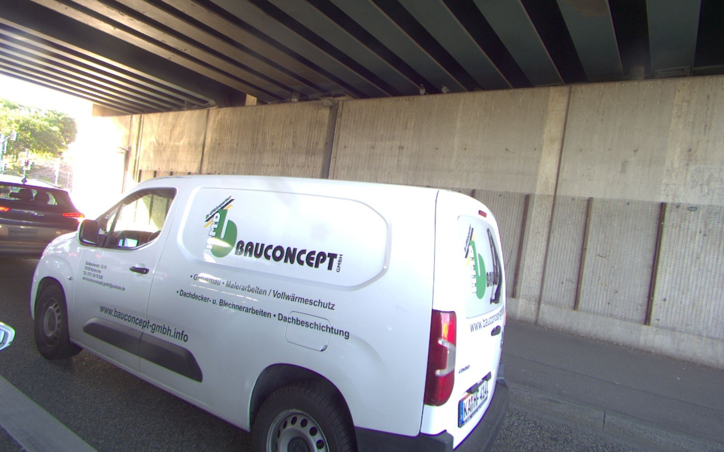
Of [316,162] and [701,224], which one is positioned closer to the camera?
[701,224]

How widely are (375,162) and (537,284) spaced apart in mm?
4505

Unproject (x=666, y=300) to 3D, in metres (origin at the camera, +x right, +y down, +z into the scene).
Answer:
(5.01, 1.03, 6.17)

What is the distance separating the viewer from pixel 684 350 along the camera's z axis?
5.99m

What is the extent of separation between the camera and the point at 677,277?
6.12m

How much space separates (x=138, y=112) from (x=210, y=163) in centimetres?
732

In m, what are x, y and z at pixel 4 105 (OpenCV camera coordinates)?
(-59.15, -20.72, 61.30)

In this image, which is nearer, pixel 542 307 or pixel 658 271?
pixel 658 271

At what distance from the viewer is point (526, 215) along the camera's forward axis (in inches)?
288

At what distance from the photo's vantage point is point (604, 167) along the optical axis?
22.0 ft

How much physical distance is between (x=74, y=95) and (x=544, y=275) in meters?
19.2

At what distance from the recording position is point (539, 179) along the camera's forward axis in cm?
727

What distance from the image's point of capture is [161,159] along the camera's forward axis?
46.0ft

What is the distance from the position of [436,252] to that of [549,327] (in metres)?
6.39

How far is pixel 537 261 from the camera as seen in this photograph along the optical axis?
724cm

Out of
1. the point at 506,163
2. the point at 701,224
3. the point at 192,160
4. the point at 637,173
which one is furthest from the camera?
the point at 192,160

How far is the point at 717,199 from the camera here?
5895 millimetres

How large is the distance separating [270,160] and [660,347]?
988 centimetres

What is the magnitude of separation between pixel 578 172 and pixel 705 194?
6.03ft

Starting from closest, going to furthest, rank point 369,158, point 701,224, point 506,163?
point 701,224 → point 506,163 → point 369,158

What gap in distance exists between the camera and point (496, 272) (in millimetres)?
2365

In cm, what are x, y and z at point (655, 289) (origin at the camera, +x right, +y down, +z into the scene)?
(486, 86, 619)

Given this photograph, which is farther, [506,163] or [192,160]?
[192,160]
